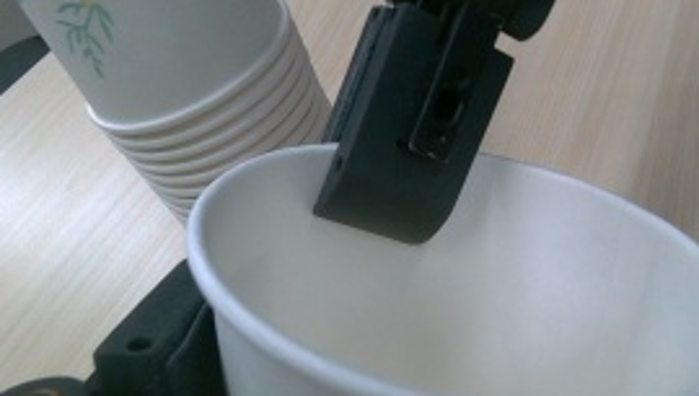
Prompt: What is the depth value of the surface at 208,166? Answer in centimeters. Leave out the unit.
Response: 17.7

Prompt: Do you think the surface at 459,146 or the surface at 676,345 is closer to the camera?
Response: surface at 676,345

Prompt: Tell me if the surface at 262,185 is nearer to the camera than 4 centimeters.
Response: no

Prompt: how far away is the surface at 638,50 from the camera in this shot
Answer in centimeters. Leave out the unit.
Response: 27.4

Prompt: What distance separates the surface at 397,358 from the camera? Answer in centimeters. Leave out the unit.
Response: 9.6

